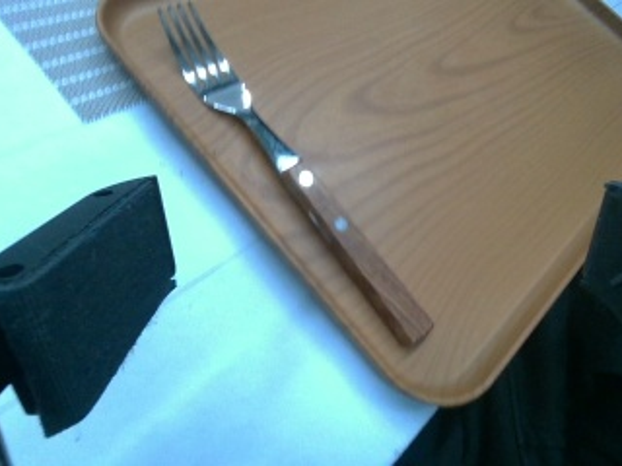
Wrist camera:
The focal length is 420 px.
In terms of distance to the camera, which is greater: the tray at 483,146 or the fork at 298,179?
the tray
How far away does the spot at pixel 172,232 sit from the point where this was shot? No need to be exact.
I'd estimate 19 centimeters.
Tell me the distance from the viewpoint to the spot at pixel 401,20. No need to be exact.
About 28 centimeters from the camera.
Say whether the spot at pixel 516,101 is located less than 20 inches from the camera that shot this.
yes
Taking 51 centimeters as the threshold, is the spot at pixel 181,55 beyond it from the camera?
no
